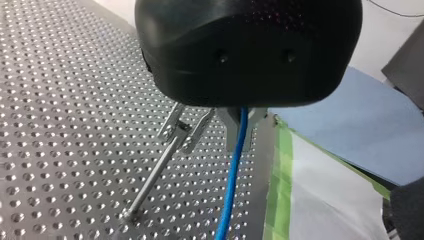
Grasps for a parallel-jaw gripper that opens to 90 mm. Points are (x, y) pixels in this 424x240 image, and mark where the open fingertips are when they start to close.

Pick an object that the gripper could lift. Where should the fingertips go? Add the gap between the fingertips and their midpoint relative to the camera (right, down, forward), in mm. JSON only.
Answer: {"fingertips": [[204, 168], [230, 208]], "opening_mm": 27, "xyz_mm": [1, 31, 161]}

